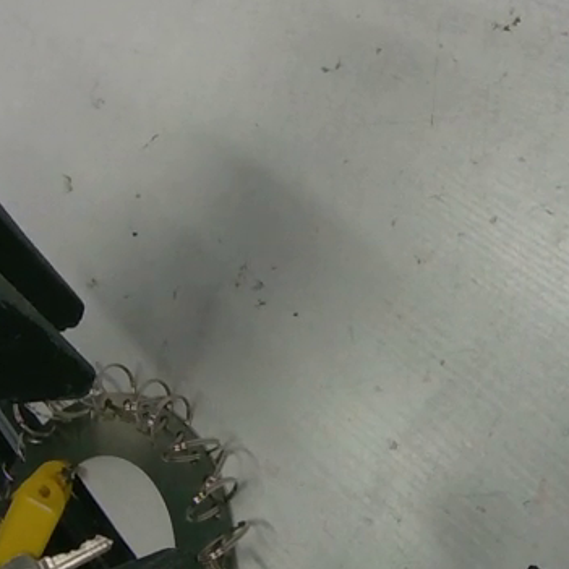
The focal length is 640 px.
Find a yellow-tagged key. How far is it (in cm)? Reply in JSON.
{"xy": [28, 524], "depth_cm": 25.5}
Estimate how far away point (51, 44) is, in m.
0.360
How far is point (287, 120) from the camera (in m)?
0.273
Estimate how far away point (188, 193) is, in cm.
29.1
